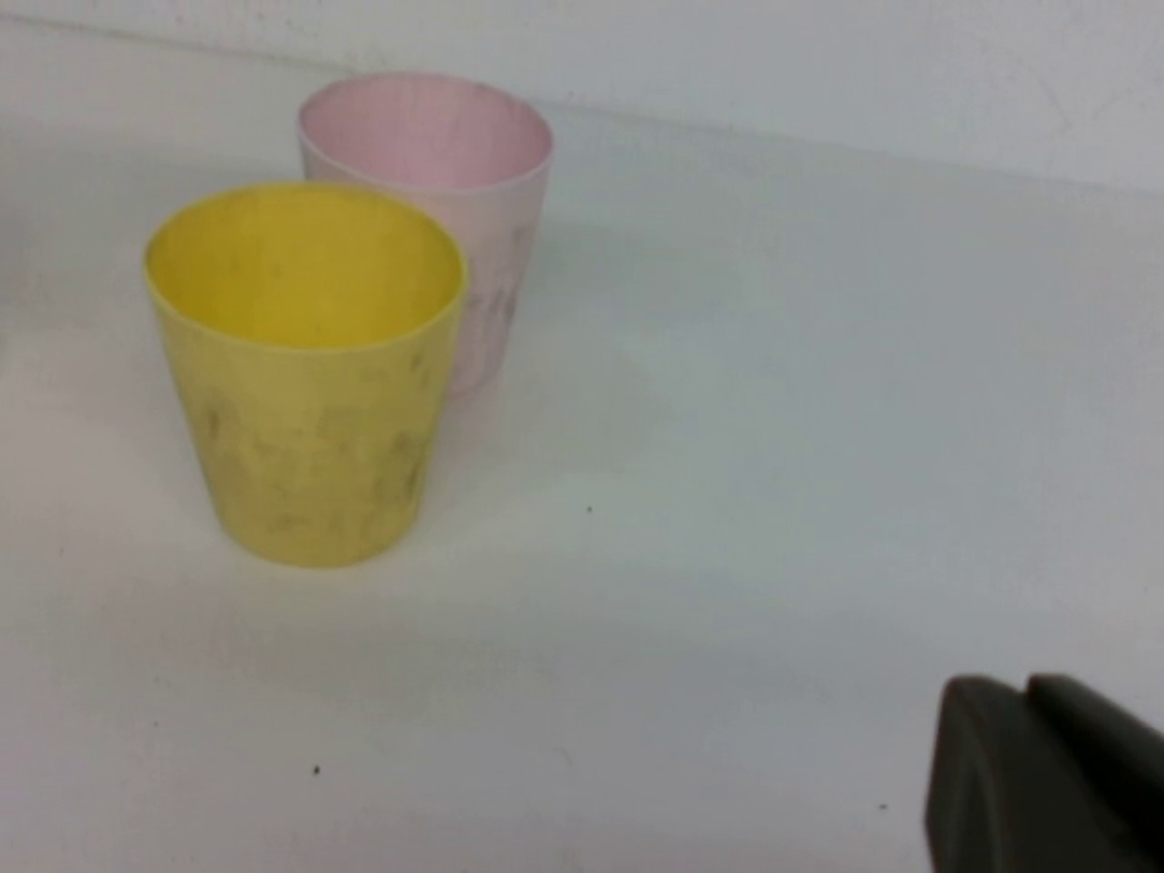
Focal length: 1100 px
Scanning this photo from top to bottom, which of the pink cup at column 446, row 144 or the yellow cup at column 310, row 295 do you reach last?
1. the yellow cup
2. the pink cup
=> 1
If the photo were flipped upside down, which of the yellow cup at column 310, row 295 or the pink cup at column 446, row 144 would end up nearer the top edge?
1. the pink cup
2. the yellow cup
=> 2
